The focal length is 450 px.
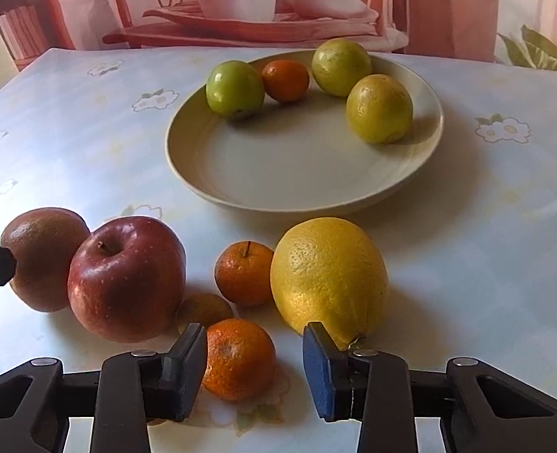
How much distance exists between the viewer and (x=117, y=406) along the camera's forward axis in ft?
0.239

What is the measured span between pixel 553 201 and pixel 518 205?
27 millimetres

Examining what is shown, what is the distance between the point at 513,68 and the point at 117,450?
440mm

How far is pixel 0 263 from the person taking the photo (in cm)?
18.0

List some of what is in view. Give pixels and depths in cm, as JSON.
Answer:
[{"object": "table", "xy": [551, 227], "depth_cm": 24.5}, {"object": "red apple", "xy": [127, 279], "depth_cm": 20.1}, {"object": "small orange fruit", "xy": [204, 309], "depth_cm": 22.2}]

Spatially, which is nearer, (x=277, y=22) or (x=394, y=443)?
(x=394, y=443)

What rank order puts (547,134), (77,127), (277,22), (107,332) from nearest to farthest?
(107,332) → (547,134) → (77,127) → (277,22)

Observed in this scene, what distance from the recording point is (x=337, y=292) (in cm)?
18.8

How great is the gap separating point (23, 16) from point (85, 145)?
0.490m

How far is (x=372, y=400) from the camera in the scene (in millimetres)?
78

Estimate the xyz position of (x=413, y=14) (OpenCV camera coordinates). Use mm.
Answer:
(163, -251, 487)

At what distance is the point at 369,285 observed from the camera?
0.628 feet

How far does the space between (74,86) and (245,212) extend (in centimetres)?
34.2

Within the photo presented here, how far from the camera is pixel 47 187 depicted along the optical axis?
35.1 cm

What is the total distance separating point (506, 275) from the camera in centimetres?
23.0

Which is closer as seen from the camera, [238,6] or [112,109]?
[112,109]

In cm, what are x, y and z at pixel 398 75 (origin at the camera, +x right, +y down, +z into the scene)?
(9.5, -11.9, 33.9)

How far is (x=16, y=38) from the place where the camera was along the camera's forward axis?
2.299ft
